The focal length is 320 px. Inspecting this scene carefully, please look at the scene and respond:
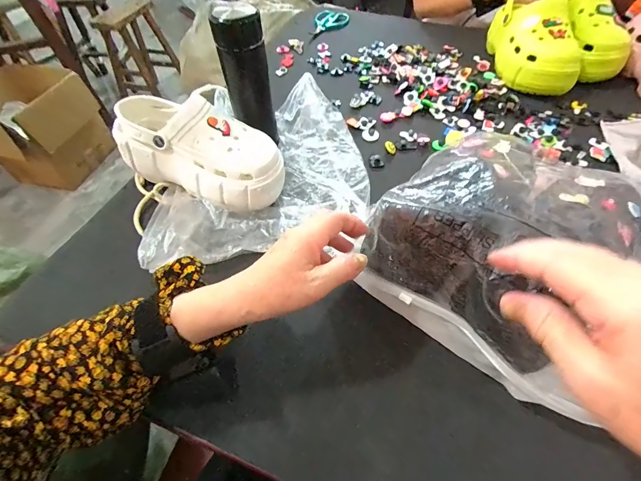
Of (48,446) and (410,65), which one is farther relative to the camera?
(410,65)

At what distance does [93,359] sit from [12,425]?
59mm

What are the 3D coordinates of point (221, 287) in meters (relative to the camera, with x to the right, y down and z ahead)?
(-0.083, 0.039, 0.271)

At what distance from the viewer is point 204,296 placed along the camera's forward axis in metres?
0.27

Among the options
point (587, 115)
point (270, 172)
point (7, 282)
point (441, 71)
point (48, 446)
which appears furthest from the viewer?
point (441, 71)

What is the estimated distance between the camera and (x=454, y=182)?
329 mm

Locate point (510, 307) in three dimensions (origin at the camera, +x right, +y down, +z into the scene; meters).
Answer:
(0.110, 0.039, 0.188)

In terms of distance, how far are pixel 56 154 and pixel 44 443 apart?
84.31 inches

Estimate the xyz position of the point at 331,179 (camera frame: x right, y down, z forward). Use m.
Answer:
(0.016, -0.091, 0.486)

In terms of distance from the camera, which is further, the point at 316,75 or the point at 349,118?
the point at 316,75

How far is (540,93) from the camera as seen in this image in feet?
2.01

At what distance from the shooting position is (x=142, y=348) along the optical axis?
0.840ft

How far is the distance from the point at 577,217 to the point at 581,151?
0.33 meters

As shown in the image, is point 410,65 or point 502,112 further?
point 410,65

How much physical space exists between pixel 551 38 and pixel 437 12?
419 millimetres

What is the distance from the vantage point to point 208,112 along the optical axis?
1.410 ft

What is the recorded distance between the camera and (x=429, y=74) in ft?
2.16

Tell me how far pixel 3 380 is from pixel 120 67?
2196 millimetres

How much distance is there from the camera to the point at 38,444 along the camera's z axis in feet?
0.78

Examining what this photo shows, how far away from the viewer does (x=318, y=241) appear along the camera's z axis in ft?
0.89

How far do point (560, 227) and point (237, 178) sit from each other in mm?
359

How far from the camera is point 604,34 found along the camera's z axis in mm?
595

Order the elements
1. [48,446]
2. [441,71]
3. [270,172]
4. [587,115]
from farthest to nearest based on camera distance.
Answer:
[441,71] > [587,115] > [270,172] > [48,446]
